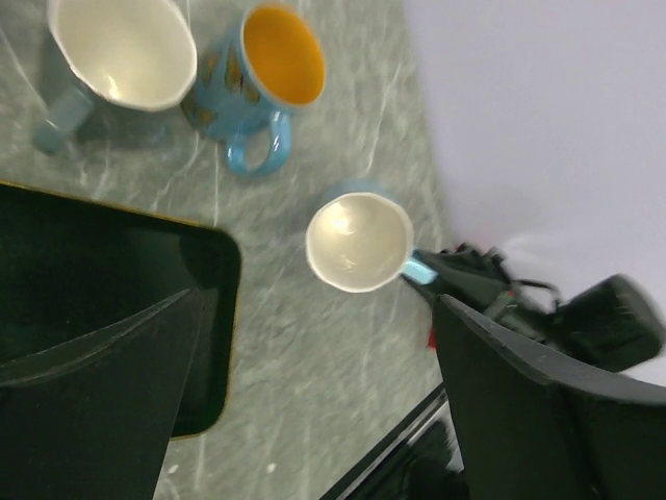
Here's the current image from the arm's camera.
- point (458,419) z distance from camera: 11.6 cm.
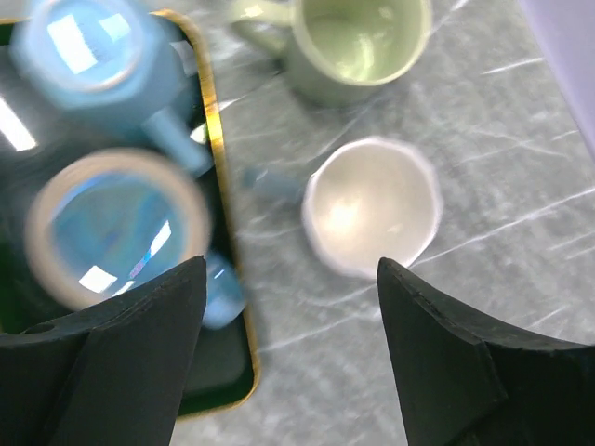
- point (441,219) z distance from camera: 34.7 cm.
